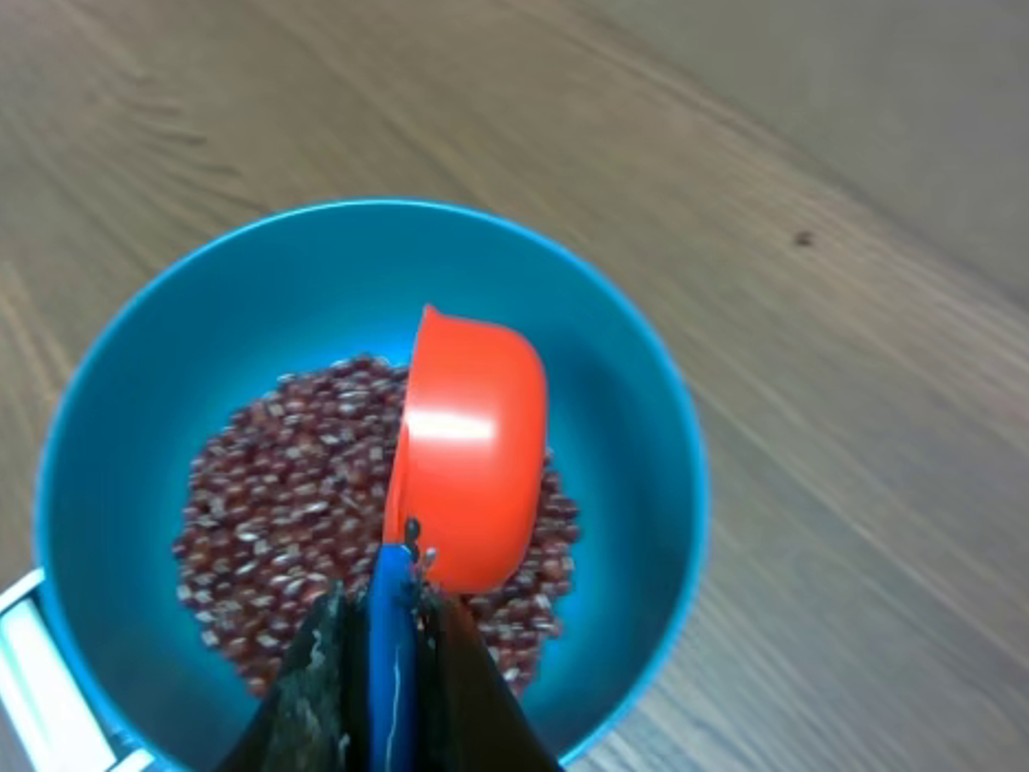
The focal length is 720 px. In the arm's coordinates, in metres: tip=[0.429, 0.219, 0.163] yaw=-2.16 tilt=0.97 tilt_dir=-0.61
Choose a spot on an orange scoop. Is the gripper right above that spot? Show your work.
Orange scoop: at (469, 462)
Spot straight below the gripper: (410, 635)
Error right in the picture: about 0.012 m
Error up in the picture: about 0.037 m
Picture right, in the arm's axes = (cos(yaw), sin(yaw)) = (cos(-2.16), sin(-2.16)) = (-0.556, -0.831)
Picture up, in the arm's axes = (-sin(yaw), cos(yaw)) = (0.831, -0.556)
Move = error right * picture right + error up * picture up = 0.012 * (-0.556, -0.831) + 0.037 * (0.831, -0.556) = (0.024, -0.031) m
Goal = tip + move = (0.429, 0.219) + (0.024, -0.031) = (0.453, 0.188) m
Distance to move = sqrt(0.024^2 + (-0.031)^2) = 0.039 m
Lined up (within 0.02 m)? 0.039 >= 0.02, so no
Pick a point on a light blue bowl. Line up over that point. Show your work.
Light blue bowl: at (302, 291)
Spot straight below the gripper: (410, 635)
Error right in the picture: about -0.035 m
Error up in the picture: about 0.129 m
Picture right, in the arm's axes = (cos(yaw), sin(yaw)) = (cos(-2.16), sin(-2.16)) = (-0.556, -0.831)
Picture up, in the arm's axes = (-sin(yaw), cos(yaw)) = (0.831, -0.556)
Move = error right * picture right + error up * picture up = -0.035 * (-0.556, -0.831) + 0.129 * (0.831, -0.556) = (0.127, -0.043) m
Goal = tip + move = (0.429, 0.219) + (0.127, -0.043) = (0.556, 0.176) m
Distance to move = sqrt(0.127^2 + (-0.043)^2) = 0.134 m
Lined up before the move (within 0.02 m)? 0.134 >= 0.02, so no
